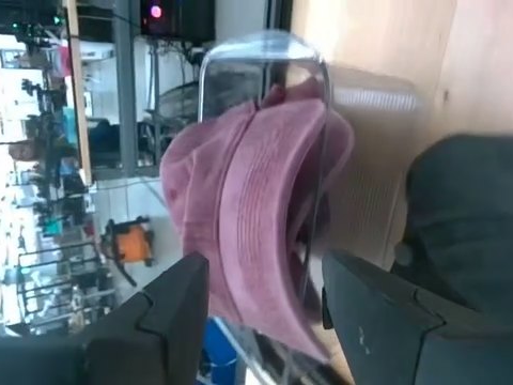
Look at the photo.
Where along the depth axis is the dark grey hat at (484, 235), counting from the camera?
~162 millimeters
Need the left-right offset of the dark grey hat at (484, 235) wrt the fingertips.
110 millimeters right
